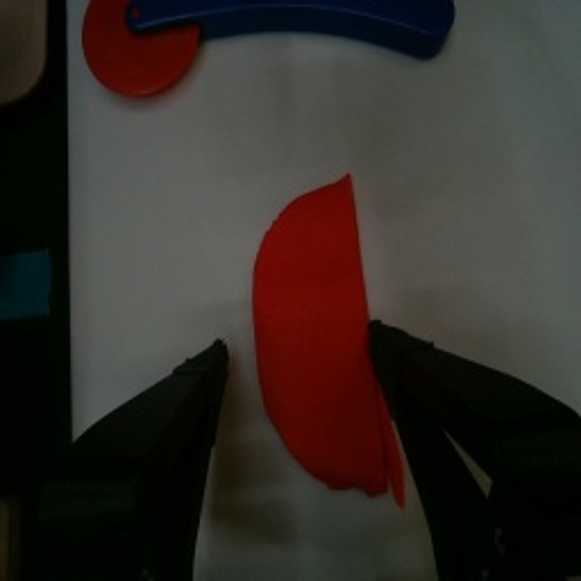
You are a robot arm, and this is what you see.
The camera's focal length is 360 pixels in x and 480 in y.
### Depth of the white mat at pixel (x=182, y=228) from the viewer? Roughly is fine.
Maybe 17 cm.

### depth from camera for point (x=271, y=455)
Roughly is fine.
The depth is 16 cm.

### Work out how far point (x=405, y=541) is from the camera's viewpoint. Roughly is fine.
The depth is 15 cm.

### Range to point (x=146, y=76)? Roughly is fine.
The camera is 18 cm from point (x=146, y=76).

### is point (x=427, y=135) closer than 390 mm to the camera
yes

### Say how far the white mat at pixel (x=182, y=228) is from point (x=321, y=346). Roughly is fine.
I get 8 cm.

